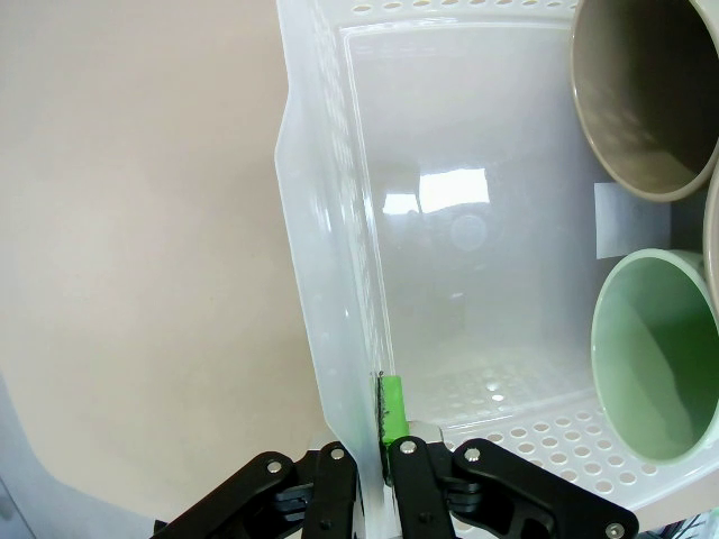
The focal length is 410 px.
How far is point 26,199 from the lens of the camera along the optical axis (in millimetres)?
251

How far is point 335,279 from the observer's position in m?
0.095

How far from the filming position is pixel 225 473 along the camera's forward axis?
10.63 inches

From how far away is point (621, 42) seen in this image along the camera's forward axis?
130 millimetres

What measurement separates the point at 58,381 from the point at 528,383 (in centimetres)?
37.7

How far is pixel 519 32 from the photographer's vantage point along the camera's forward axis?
0.549 feet

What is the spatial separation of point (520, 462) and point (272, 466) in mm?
63

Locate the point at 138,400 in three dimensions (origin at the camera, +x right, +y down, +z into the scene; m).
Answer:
(-0.168, 0.096, 0.270)

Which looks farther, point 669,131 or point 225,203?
point 225,203

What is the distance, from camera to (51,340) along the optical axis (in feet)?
0.914

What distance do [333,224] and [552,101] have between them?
0.498 feet

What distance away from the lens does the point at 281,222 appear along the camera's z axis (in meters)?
0.217

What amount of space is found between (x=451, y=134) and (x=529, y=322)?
10.5 cm

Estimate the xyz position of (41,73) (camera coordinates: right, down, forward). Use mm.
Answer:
(-255, -162, 224)

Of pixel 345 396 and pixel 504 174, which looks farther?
pixel 504 174

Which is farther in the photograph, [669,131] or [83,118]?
[83,118]

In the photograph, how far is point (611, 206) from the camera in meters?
0.185
